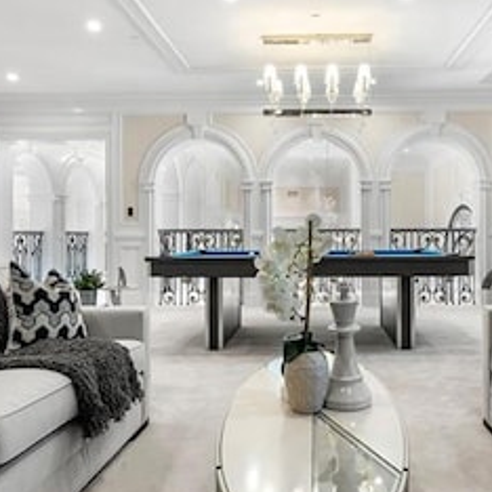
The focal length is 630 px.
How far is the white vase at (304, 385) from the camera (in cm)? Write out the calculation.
Edges: (307, 350), (307, 414)
True span ≈ 20.0 cm
Span in the image = 414 − 350 = 64 px
Depth = focal length × true span / span in the image = 630 × 20.0 / 64 = 196.9 cm
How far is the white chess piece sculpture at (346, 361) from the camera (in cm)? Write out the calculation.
Edges: (349, 298), (349, 411)
True span ≈ 37.3 cm
Span in the image = 411 − 298 = 113 px
Depth = focal length × true span / span in the image = 630 × 37.3 / 113 = 208.0 cm
